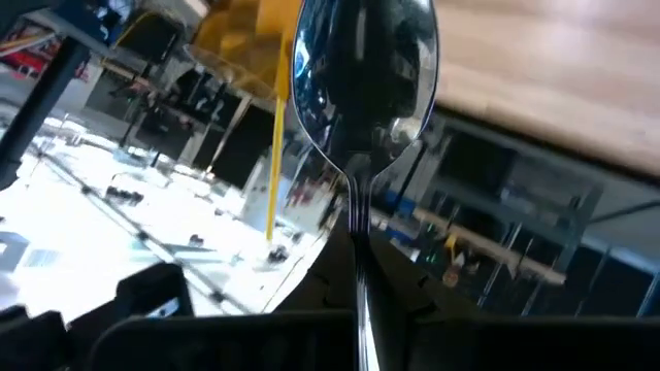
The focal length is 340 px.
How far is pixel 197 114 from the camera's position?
4.194 meters

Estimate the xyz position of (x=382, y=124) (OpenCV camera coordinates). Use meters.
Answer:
(0.015, -0.020, 0.099)

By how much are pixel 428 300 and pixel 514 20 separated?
31.7cm

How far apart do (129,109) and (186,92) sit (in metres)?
0.705

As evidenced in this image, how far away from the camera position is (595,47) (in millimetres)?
274

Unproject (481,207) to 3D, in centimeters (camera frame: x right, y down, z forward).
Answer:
(132.2, 14.6, 297.1)

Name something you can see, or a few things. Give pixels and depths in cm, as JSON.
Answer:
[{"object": "spoon", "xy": [360, 98], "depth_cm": 9.6}]

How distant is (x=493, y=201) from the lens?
2937mm

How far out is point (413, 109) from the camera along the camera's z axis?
0.316 ft

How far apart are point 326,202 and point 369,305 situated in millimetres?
4284

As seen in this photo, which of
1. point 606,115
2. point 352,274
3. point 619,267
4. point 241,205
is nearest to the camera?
point 352,274

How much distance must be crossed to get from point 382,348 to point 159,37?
4.378 meters

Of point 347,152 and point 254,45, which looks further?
point 254,45

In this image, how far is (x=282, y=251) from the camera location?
4.522m

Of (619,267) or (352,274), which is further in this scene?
(619,267)

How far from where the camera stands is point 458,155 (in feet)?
9.913

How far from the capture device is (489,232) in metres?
2.964

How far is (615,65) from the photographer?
0.281 meters
